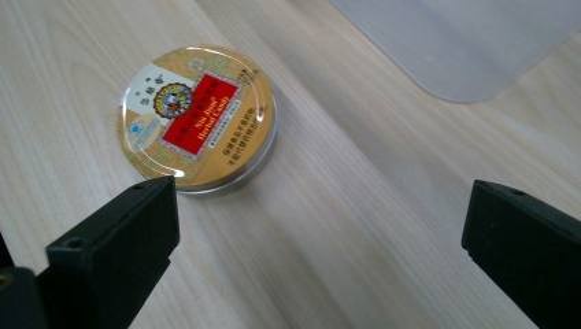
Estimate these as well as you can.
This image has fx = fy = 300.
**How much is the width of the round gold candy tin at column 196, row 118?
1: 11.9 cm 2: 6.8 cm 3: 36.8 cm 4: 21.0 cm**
2: 6.8 cm

